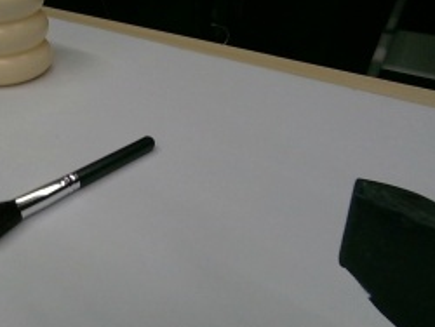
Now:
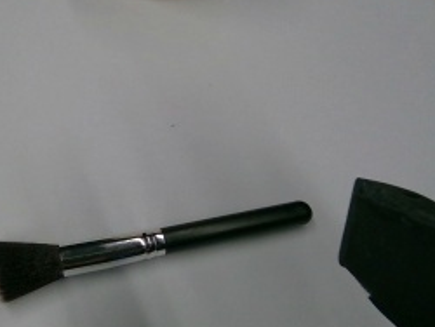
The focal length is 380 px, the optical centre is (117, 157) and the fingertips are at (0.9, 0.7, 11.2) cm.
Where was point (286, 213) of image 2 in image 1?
[139, 143]
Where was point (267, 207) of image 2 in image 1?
[128, 145]
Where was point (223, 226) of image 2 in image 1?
[108, 160]
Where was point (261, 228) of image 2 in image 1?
[129, 155]
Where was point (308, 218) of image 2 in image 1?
[153, 144]
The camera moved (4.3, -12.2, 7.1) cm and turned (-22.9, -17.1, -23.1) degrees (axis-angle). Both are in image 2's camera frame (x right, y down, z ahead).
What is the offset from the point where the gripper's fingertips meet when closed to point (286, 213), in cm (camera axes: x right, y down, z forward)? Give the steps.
Match in image 1: (139, 143)
Lens distortion: small
Without the rotation = (139, 143) rotated by (22.9, 17.1, 23.1) degrees = (304, 14)
Parallax in y = 14 - 213 = -199 px
Pixels from centre = 14 - 157 = -143 px
Depth = (focal length * move down - pixels from centre * move ahead) / parallax = (380 * (-12.2) - (-143) * 7.1) / (-199) = (-4636 - (-1015.3)) / (-199) = -3620.7 / (-199) = 18.2 cm
Right of the camera = (x - centre x) * depth / focal length = (286 - 117) * 18.2 / 380 = 8.1 cm
Down from the camera = (y - centre y) * depth / focal length = (213 - 157) * 18.2 / 380 = 2.7 cm
Offset = (right, down, depth) - fingertips = (8.1, 2.7, 18.2) - (0.9, 0.7, 11.2) = (7.2, 2.0, 7.0) cm
Between the fingers? no
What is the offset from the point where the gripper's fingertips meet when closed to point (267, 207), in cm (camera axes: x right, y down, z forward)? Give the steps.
Match in image 1: (128, 145)
Lens distortion: small
Without the rotation = (128, 145) rotated by (22.9, 17.1, 23.1) degrees = (290, 12)
Parallax in y = 12 - 207 = -195 px
Pixels from centre = 12 - 157 = -145 px
Depth = (focal length * move down - pixels from centre * move ahead) / parallax = (380 * (-12.2) - (-145) * 7.1) / (-195) = (-4636 - (-1029.5)) / (-195) = -3606.5 / (-195) = 18.5 cm
Right of the camera = (x - centre x) * depth / focal length = (267 - 117) * 18.5 / 380 = 7.3 cm
Down from the camera = (y - centre y) * depth / focal length = (207 - 157) * 18.5 / 380 = 2.4 cm
Offset = (right, down, depth) - fingertips = (7.3, 2.4, 18.5) - (0.9, 0.7, 11.2) = (6.4, 1.7, 7.3) cm
Between the fingers? no
